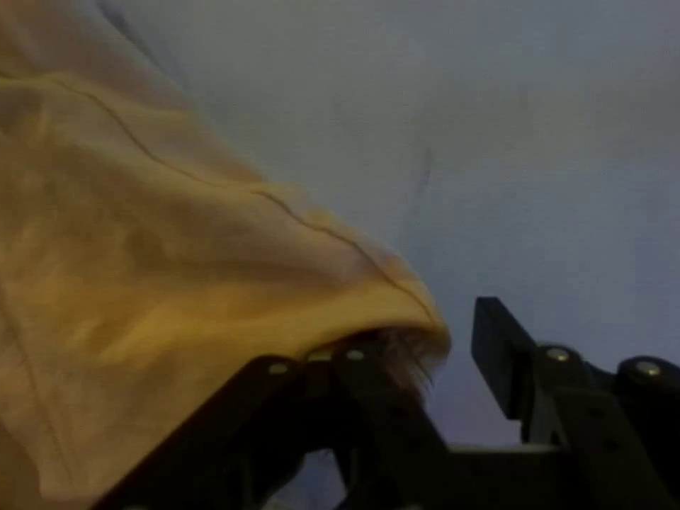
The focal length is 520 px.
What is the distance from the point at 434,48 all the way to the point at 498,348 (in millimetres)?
106

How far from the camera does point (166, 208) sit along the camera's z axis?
0.154 m

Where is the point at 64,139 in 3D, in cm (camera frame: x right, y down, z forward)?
(-8.2, -3.5, 15.4)

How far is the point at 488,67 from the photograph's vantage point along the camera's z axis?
186 mm

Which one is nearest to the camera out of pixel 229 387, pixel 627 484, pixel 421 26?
pixel 627 484

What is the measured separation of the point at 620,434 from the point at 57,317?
0.153 metres

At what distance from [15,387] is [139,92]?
102 millimetres

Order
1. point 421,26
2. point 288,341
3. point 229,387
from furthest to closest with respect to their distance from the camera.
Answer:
1. point 421,26
2. point 288,341
3. point 229,387

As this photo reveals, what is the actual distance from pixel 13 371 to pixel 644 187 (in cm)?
22.7

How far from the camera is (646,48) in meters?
0.184

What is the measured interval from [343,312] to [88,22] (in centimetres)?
12.0

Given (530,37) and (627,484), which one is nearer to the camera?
(627,484)

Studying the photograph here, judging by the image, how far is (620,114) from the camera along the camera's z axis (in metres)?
0.189

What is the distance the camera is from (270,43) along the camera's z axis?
0.602 ft

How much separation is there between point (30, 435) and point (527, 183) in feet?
0.624

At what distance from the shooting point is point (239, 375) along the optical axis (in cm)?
11.7

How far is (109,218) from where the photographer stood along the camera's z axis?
0.522ft

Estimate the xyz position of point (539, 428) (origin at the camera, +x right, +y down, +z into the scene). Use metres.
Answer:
(0.047, 0.041, 0.123)

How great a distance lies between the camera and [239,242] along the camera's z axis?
15.4 centimetres

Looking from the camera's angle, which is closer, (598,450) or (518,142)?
(598,450)

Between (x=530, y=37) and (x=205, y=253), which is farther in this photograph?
(x=530, y=37)

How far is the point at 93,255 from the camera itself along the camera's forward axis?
161 millimetres

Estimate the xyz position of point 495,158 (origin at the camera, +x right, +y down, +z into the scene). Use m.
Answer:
(0.057, -0.036, 0.192)
